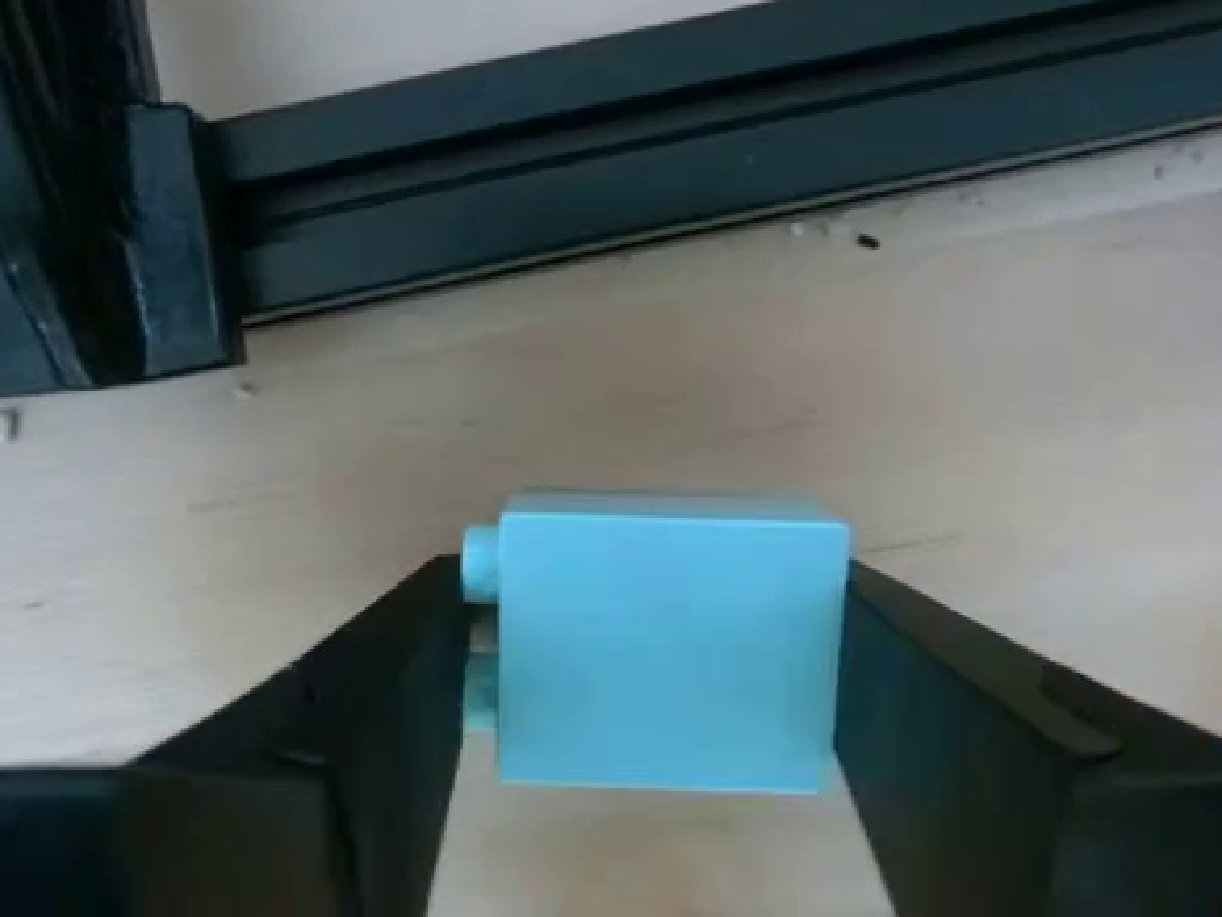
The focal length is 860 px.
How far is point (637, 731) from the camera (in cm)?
9.5
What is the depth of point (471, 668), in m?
0.096
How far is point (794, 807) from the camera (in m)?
0.106
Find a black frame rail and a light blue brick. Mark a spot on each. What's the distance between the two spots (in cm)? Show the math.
Black frame rail: at (119, 229), depth ≈ 7.4 cm
Light blue brick: at (666, 592), depth ≈ 9.4 cm
Offset across the image ≈ 6.1 cm
Depth offset = 9.4 - 7.4 = 2.0 cm
Distance = sqrt(offset across the image^2 + depth offset^2) = sqrt(6.1^2 + 2.0^2) = 6.4 cm
